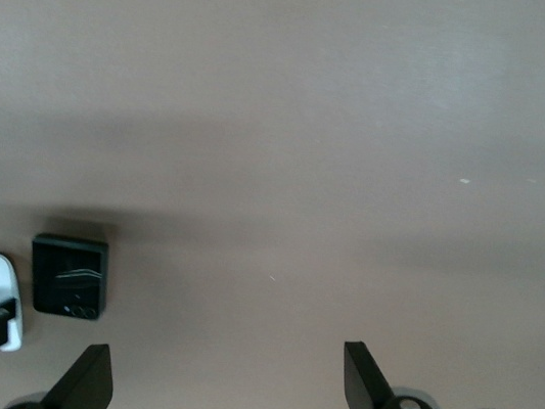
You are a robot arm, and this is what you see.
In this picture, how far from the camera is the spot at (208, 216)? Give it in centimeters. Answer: About 38.9 centimeters.
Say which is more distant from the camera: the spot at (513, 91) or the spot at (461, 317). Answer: The spot at (461, 317).
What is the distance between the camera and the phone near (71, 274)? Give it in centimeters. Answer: About 38.4 centimeters.
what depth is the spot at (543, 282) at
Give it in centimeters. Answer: About 40.9 centimeters.
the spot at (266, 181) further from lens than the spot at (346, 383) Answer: Yes.
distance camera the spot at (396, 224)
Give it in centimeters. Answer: About 39.2 centimeters.
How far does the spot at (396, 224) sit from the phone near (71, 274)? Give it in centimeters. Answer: About 32.6 centimeters.
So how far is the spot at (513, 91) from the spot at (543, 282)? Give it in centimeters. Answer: About 19.5 centimeters.
